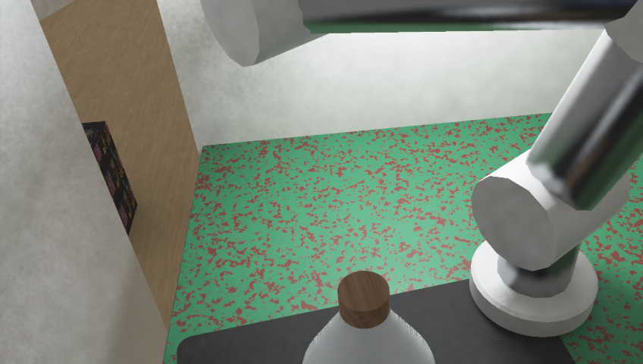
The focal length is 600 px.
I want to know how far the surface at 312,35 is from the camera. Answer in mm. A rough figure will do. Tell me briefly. Roughly 536 mm.
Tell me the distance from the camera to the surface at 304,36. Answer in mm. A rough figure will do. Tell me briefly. Close to 529 mm.
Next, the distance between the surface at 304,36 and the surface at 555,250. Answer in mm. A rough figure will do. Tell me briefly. Somewhere around 308 mm.
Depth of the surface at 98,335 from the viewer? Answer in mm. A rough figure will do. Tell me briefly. That's 987 mm.
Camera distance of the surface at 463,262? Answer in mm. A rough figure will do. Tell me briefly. The depth is 764 mm.
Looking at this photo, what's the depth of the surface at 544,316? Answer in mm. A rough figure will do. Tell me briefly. The camera is 647 mm from the surface at 544,316.
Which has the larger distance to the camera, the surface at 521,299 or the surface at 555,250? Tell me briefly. The surface at 521,299 is further.
